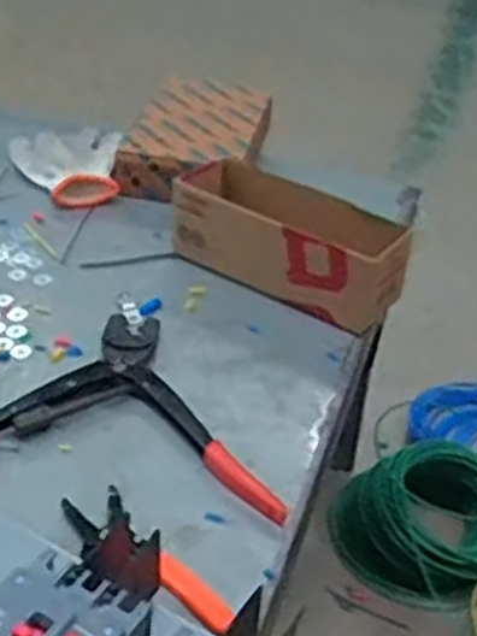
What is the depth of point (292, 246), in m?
0.883
